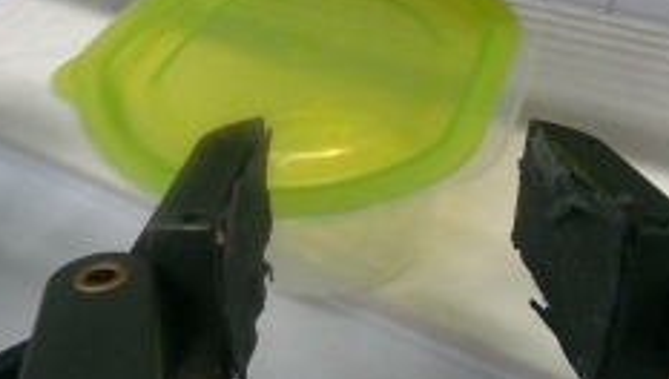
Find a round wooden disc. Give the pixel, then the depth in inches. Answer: Round wooden disc not found
